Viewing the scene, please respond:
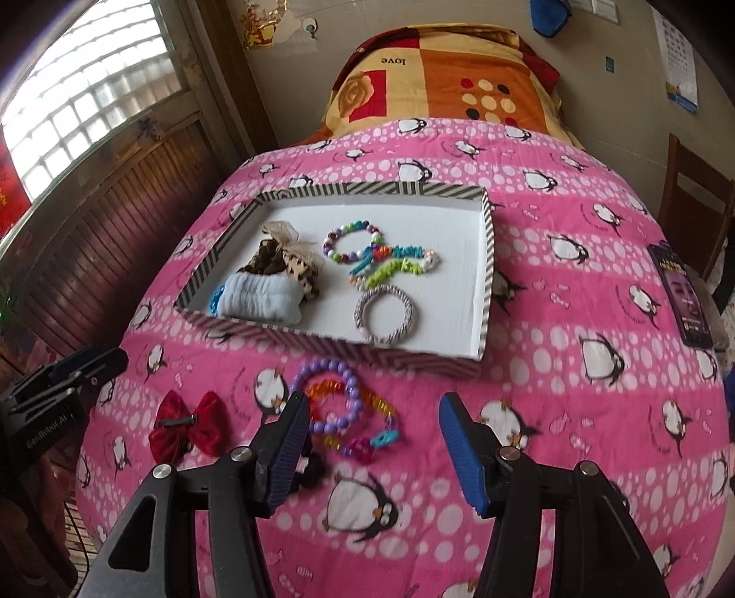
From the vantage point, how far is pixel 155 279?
0.366 metres

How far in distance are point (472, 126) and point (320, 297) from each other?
16.06 inches

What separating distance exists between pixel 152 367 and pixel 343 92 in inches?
25.59

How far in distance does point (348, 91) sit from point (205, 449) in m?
0.688

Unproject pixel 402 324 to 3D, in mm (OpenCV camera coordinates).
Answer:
(28, -2, 242)

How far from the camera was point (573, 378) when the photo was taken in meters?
0.186

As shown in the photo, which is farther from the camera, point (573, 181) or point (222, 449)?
point (573, 181)

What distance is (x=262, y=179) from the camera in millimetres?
455

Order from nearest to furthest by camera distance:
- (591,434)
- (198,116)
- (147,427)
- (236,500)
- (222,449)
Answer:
(236,500)
(591,434)
(222,449)
(147,427)
(198,116)

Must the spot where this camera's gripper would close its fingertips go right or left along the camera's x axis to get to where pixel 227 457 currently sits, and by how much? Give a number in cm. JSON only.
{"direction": "left", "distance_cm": 4.4}

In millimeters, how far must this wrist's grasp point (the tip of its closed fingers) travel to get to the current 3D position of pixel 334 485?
96

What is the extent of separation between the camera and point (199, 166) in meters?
0.539

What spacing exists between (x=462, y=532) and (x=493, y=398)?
4.01 inches

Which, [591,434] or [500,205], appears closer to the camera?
[591,434]

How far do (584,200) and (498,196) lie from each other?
135 mm

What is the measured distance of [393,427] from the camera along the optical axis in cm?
19.4

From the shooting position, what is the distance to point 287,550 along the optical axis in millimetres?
153

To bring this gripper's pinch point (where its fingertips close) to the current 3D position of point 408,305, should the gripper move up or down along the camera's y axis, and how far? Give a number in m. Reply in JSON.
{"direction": "up", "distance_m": 0.054}

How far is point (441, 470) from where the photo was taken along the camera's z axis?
0.567ft

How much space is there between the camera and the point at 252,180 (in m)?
0.463

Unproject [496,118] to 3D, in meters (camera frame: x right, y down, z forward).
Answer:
(0.239, -0.391, 0.388)

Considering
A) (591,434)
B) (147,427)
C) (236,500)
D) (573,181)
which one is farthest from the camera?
(573,181)

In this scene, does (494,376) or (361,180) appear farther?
(361,180)

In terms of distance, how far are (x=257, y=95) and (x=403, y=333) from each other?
0.873 meters

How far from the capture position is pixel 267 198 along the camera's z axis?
1.261ft

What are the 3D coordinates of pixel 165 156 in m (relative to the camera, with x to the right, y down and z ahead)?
(-0.466, -0.387, 0.431)

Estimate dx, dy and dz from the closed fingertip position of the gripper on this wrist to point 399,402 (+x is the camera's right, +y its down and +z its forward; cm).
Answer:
(2.1, 2.0, 7.8)
